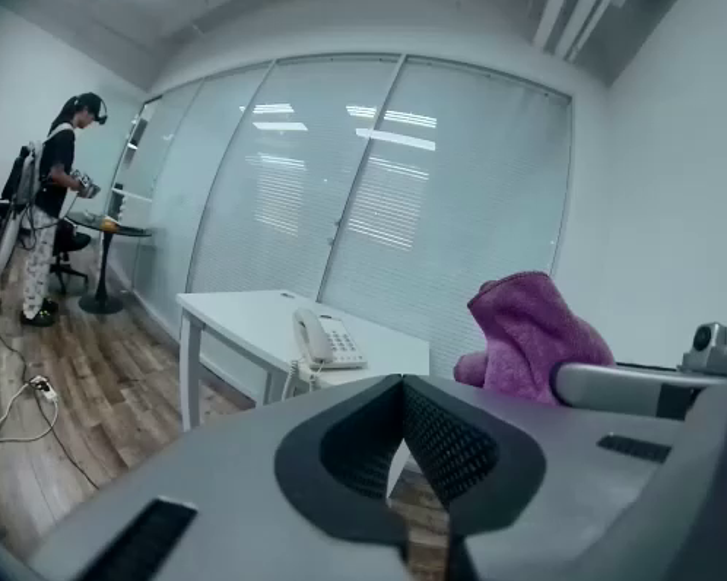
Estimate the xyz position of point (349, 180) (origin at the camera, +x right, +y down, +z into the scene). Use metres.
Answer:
(-0.087, -0.581, 1.094)

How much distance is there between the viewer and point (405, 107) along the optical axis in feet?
3.255

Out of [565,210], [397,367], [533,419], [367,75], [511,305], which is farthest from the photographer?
[367,75]

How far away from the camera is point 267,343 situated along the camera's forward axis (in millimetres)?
576

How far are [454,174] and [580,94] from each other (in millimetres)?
1060

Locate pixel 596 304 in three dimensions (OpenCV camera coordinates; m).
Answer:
(1.110, 0.103, 0.723)

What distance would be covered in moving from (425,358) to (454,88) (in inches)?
57.35

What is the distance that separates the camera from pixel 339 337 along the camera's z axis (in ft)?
2.107

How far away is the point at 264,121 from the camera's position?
127.6cm

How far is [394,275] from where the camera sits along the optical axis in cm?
105.9

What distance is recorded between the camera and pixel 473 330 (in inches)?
37.28

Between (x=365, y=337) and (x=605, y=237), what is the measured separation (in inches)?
49.53

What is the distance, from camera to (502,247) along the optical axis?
890mm

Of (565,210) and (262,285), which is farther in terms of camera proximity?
(262,285)

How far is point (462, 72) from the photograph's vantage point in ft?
2.866

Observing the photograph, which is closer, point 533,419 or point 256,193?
point 533,419

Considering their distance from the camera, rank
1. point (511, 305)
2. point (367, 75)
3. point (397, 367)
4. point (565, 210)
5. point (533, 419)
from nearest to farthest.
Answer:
1. point (533, 419)
2. point (511, 305)
3. point (397, 367)
4. point (565, 210)
5. point (367, 75)

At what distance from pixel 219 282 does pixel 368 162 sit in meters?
1.229

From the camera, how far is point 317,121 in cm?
114.8

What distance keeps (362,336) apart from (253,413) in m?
0.795

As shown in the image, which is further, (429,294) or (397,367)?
(429,294)

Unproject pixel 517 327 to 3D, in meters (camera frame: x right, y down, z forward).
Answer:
(0.095, 0.026, 0.118)

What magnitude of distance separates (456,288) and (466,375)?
882 millimetres
